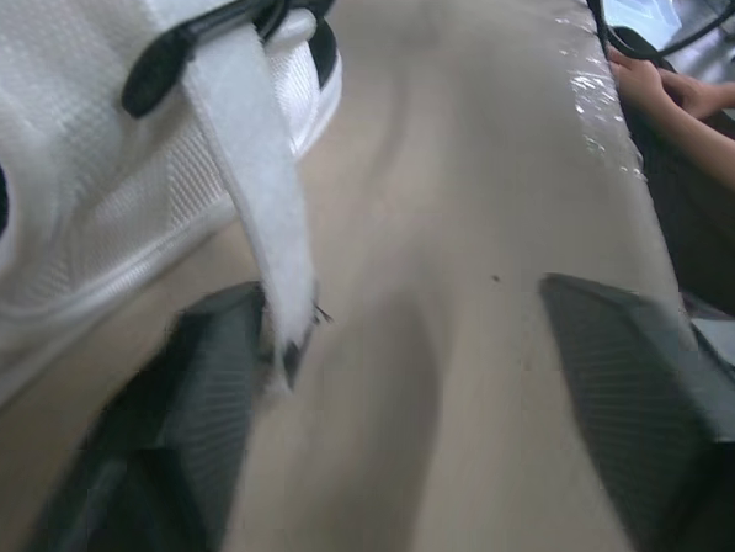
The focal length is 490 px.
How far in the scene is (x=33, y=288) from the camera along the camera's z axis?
0.084 metres

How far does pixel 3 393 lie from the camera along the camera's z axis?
3.56 inches

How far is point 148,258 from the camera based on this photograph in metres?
0.110

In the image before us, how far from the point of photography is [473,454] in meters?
0.112

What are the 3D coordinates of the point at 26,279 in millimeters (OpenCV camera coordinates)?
(-58, 1, 81)

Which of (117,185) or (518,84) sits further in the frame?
(518,84)

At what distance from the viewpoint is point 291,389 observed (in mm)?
108

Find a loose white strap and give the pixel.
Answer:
[259, 186]

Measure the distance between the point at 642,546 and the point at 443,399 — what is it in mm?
53

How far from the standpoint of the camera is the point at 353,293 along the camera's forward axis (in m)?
0.131

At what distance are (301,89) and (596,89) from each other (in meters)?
0.177

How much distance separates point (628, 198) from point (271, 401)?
0.544 ft

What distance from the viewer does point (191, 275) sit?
0.120 metres

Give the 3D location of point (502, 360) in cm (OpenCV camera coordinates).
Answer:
(3.6, 2.3, 13.0)

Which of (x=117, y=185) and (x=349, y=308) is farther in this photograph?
(x=349, y=308)

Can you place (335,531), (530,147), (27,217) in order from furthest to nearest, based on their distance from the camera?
1. (530,147)
2. (335,531)
3. (27,217)

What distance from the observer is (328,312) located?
125 mm

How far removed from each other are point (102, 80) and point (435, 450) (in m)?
0.096
